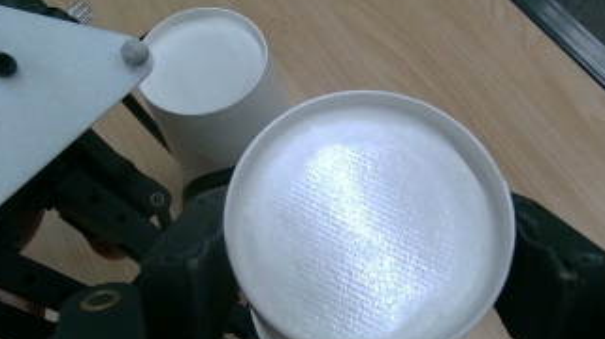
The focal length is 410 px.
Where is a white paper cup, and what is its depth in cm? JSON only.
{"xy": [210, 87], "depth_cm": 16.2}
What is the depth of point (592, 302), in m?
0.07
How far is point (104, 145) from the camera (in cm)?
13.5
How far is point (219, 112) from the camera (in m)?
0.16
